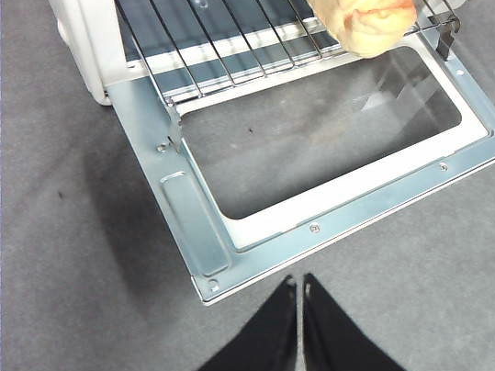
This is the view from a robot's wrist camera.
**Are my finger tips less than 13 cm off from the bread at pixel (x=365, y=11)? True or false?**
False

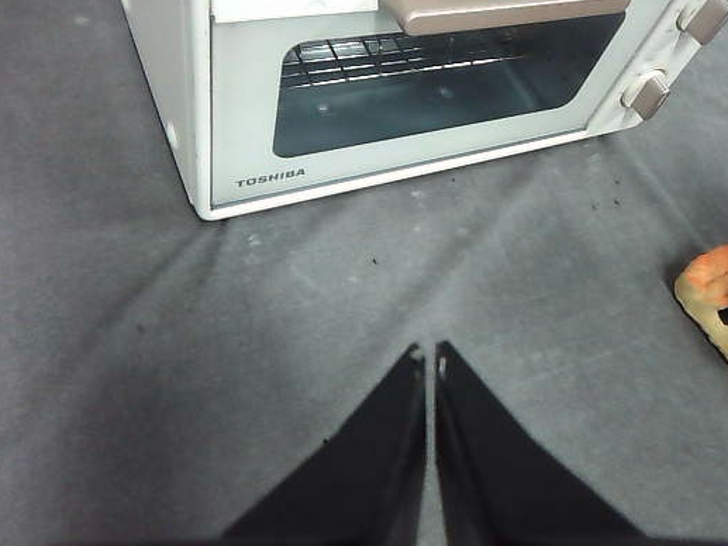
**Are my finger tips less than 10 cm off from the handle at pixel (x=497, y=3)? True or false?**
False

